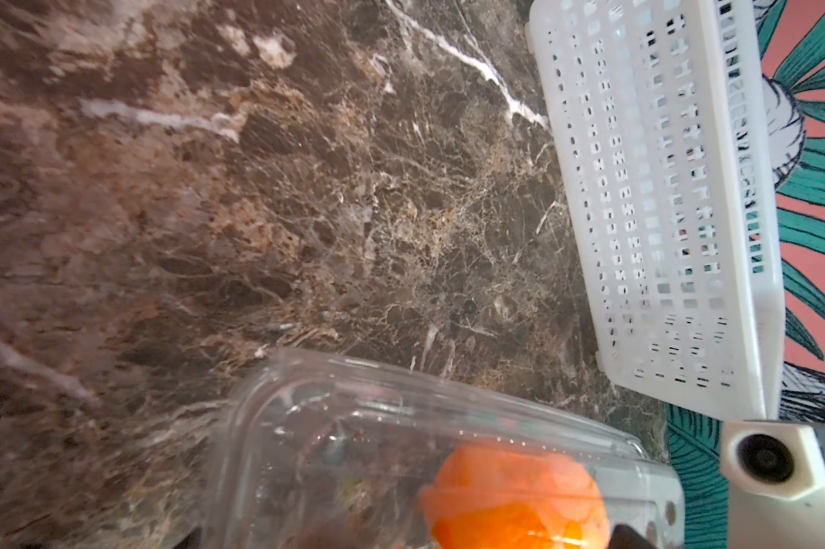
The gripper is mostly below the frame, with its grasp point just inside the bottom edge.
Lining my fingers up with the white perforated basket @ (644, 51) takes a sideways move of 13.2cm to the right.
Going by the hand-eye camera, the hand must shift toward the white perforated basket up.
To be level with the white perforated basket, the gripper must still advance 19.9cm.
